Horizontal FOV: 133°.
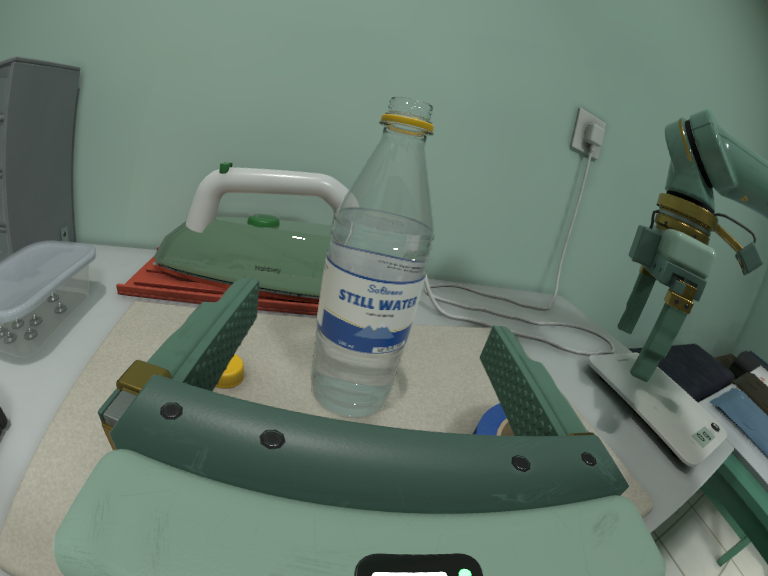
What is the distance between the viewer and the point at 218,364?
102 millimetres

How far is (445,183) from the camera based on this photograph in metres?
0.52

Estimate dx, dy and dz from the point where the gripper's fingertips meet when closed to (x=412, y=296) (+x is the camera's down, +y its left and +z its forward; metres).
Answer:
(-0.011, -0.021, 0.045)

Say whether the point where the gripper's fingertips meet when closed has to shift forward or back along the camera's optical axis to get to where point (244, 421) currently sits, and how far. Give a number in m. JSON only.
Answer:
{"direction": "back", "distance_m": 0.097}

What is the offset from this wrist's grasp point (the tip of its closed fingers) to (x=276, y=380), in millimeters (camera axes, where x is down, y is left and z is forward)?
(57, 82, 95)

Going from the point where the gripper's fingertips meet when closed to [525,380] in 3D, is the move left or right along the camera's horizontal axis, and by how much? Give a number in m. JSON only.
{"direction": "right", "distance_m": 0.058}

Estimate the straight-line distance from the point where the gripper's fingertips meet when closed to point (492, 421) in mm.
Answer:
131

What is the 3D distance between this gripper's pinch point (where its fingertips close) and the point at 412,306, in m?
0.06

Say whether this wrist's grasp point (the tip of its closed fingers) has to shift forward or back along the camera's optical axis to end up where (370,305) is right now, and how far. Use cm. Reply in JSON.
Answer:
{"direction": "forward", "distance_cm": 3.6}

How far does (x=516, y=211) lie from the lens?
0.56 m

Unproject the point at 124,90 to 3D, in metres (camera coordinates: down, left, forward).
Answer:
(-0.301, 0.395, 0.330)

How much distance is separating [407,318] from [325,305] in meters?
0.05

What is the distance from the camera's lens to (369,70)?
413 mm

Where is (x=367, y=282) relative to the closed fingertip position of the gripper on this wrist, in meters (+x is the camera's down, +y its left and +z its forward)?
(-0.019, 0.005, 0.030)

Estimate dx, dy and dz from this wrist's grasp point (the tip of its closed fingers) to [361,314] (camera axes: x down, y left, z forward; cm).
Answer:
(-0.1, 0.9, 3.8)

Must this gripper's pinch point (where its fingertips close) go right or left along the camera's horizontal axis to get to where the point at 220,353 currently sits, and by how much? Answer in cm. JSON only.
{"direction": "left", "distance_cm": 5.2}

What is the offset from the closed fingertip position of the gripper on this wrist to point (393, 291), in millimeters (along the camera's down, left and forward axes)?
(-14, -9, 35)

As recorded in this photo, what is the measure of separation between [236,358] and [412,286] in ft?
0.50

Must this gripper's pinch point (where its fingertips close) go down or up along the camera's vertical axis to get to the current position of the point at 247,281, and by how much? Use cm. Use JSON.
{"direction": "up", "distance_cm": 1.9}

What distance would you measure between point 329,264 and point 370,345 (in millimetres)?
55
